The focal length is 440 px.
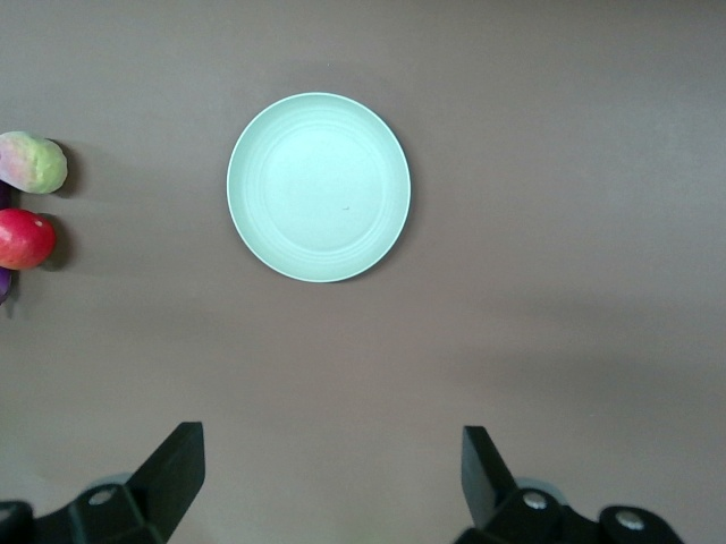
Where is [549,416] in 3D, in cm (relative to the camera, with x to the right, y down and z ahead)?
(24.1, 18.7, 57.2)

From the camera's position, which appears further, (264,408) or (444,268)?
(264,408)

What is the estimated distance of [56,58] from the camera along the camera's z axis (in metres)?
0.564

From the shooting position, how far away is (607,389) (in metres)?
0.556

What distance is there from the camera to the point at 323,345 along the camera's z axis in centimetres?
59.3

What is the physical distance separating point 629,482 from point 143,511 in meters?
0.652

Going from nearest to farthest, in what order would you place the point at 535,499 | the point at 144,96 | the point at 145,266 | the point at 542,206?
1. the point at 535,499
2. the point at 542,206
3. the point at 144,96
4. the point at 145,266

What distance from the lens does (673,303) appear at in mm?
528

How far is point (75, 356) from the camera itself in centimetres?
64.5

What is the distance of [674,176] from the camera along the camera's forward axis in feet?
1.646

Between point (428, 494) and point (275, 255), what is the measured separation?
1.300 ft

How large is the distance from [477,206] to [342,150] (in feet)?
0.587

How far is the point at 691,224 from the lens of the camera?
0.509m

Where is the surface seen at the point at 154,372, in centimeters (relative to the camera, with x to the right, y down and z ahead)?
(-30.7, 14.3, 63.4)

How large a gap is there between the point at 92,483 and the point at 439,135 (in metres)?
0.736

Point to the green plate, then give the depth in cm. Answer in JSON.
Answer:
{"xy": [319, 188], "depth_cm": 54.9}

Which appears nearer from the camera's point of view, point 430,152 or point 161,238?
point 430,152

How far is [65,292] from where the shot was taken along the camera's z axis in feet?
2.060
